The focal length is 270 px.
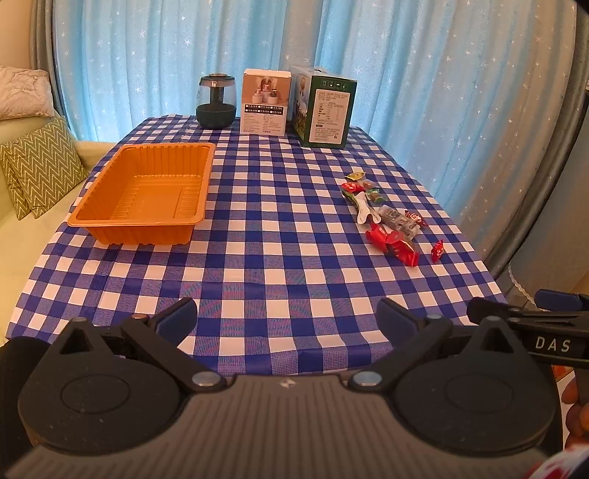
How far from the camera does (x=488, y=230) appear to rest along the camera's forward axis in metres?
1.124

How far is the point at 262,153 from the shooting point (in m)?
0.665

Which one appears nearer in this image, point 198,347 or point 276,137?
point 198,347

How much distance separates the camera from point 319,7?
0.689 metres

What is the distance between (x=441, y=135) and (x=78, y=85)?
1.778 meters

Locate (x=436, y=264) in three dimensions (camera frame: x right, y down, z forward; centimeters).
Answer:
(26.1, 5.5, 42.7)

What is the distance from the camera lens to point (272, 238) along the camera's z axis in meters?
0.436

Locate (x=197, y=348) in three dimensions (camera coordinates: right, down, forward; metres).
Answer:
(-0.100, 0.128, 0.276)

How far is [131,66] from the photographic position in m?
0.906

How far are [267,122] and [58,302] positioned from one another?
2.252 ft

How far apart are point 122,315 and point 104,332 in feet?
0.873

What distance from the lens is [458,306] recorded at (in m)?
0.357

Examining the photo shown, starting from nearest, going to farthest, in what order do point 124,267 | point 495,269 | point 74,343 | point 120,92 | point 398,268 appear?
point 74,343
point 124,267
point 398,268
point 120,92
point 495,269

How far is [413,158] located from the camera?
3.421 ft

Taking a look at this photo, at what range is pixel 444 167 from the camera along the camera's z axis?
1.008 m

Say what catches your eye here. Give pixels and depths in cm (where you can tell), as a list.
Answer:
- white box (266, 103): 71.9 cm
- zigzag cushion (37, 166)
- dark jar (216, 101): 75.3 cm
- green box (326, 107): 66.5 cm
- empty orange tray (144, 192): 49.2 cm

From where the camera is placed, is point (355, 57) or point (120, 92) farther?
point (120, 92)

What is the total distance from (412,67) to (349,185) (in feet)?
2.183
